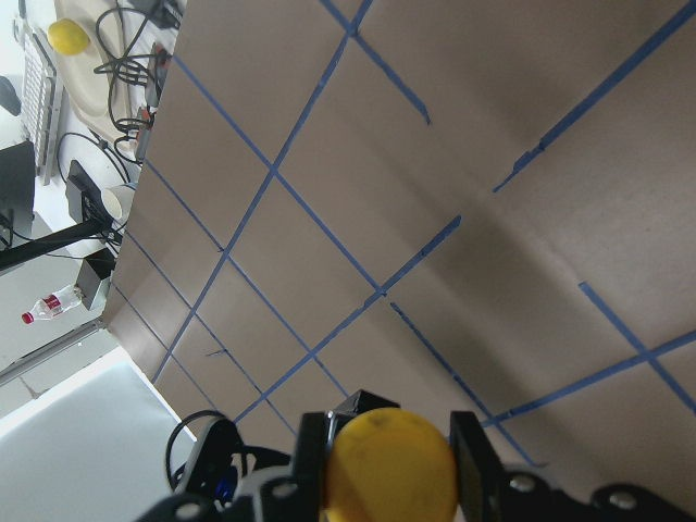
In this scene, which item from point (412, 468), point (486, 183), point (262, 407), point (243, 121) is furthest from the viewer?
point (262, 407)

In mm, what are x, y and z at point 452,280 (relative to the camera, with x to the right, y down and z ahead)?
(130, 24, 642)

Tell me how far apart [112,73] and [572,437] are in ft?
3.169

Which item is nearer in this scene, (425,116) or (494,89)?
(494,89)

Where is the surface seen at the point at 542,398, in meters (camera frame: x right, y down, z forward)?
(0.244, 0.175, 0.642)

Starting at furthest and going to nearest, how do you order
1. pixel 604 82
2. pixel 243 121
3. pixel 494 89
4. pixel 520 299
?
1. pixel 243 121
2. pixel 520 299
3. pixel 494 89
4. pixel 604 82

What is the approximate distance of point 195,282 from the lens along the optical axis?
1.031 metres

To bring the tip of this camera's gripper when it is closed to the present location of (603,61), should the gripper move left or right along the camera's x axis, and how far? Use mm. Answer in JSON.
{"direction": "right", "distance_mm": 208}

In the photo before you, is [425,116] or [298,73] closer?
[425,116]

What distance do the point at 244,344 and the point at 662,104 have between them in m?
0.826

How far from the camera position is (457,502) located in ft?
0.460

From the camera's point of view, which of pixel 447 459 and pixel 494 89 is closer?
pixel 447 459

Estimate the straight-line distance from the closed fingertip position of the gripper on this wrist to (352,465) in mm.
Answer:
25

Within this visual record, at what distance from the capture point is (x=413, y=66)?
1.787 ft

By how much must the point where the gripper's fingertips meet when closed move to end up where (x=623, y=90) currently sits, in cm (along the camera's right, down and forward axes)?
(22.6, -20.6, 27.9)

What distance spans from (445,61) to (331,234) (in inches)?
11.80

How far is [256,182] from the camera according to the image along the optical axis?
78.2 centimetres

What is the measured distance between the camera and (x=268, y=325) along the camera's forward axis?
944mm

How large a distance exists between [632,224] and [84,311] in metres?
1.569

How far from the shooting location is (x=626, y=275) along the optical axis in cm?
50.9

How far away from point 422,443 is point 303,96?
580 mm

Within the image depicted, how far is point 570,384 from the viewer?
607mm

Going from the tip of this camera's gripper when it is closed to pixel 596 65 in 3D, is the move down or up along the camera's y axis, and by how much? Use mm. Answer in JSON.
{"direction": "up", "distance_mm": 229}

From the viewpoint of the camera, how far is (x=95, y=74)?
0.971 metres

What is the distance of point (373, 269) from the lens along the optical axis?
0.716m

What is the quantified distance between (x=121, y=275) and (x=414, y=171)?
905 millimetres

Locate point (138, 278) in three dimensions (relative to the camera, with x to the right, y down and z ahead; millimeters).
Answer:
(-495, 42, 1183)
